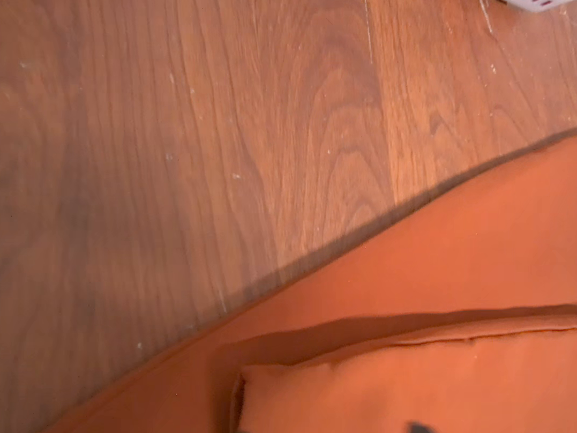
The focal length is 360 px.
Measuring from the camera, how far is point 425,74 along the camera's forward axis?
20.4 centimetres

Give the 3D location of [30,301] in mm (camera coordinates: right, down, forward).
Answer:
(-79, 26, 124)

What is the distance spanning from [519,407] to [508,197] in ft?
0.38

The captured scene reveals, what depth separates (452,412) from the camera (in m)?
0.17

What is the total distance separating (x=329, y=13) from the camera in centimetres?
18.5

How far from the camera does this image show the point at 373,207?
177mm

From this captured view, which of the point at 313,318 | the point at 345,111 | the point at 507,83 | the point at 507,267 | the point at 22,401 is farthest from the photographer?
the point at 507,83

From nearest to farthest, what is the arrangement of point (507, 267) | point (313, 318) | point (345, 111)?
point (313, 318)
point (345, 111)
point (507, 267)

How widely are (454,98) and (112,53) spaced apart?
0.18m

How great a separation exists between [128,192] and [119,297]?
0.114 feet

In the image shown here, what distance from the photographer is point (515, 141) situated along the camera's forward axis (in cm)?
22.8

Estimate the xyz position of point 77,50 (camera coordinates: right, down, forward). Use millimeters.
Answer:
(-73, -55, 142)

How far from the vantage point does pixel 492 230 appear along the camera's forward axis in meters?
0.20

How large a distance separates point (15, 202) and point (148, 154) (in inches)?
1.65

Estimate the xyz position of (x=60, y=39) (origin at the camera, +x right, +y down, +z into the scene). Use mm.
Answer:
(-78, -57, 140)

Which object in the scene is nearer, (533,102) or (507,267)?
(507,267)

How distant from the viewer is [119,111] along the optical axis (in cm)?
14.3

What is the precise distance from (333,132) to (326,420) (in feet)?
0.40

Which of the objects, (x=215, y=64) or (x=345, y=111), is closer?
(x=215, y=64)

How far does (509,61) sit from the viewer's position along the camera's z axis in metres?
0.24

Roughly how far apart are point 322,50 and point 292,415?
15.7 cm

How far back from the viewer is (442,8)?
21.9cm

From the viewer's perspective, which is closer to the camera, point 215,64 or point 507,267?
point 215,64
